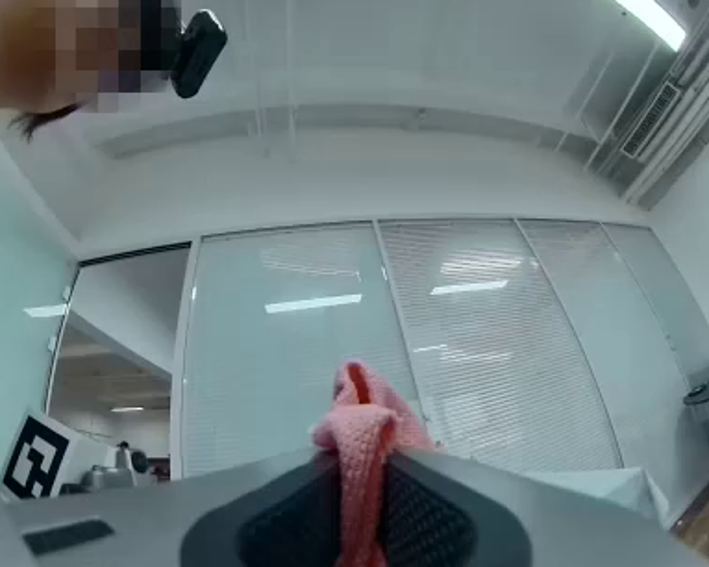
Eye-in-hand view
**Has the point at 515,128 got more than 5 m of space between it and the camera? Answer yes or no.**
no

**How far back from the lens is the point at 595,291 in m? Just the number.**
1.68

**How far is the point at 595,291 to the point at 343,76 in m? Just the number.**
2.56

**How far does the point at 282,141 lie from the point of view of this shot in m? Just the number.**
2.27

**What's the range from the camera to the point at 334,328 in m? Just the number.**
1.37

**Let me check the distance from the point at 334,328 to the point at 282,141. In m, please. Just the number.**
1.79

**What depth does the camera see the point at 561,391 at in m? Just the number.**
1.25

